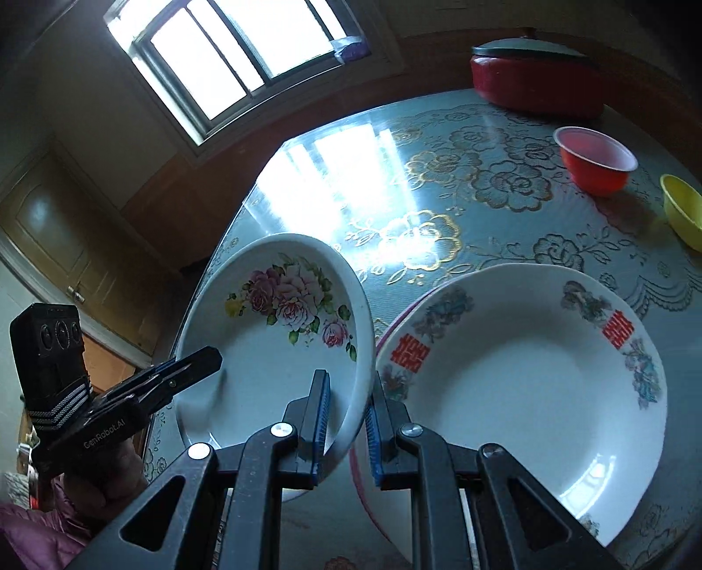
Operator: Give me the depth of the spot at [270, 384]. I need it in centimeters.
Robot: It's roughly 15.7 centimeters from the lens.
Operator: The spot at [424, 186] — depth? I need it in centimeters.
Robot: The camera is 32.0 centimeters from the spot at [424, 186].
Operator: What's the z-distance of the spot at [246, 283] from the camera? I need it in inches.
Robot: The camera is 7.2 inches from the spot at [246, 283].
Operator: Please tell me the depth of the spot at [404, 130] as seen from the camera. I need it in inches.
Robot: Looks like 17.8 inches.
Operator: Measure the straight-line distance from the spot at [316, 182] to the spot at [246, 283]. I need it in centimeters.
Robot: About 34.1 centimeters, straight-line.
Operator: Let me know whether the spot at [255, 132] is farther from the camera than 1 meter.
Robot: yes
